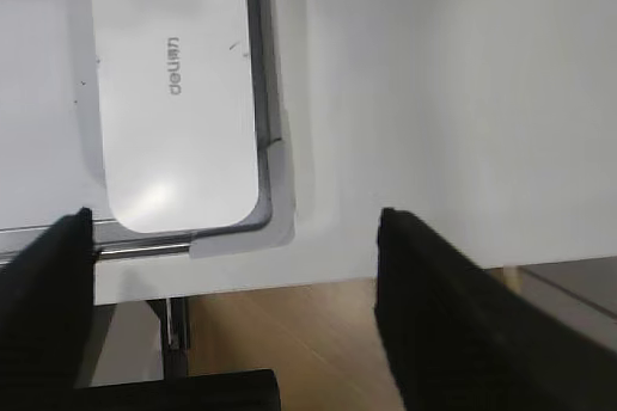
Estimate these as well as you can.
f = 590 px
Prompt: How deep is the eraser at (171, 68) relative to the fingertips, in the gripper's pointing direction? Reply in plain English.
Response: 0.122 m in the pointing direction.

Prompt: Could you tell me how far to the left or right the eraser at (171, 68) is from the fingers? Reply in plain English.
Response: About 0.022 m left, I think.

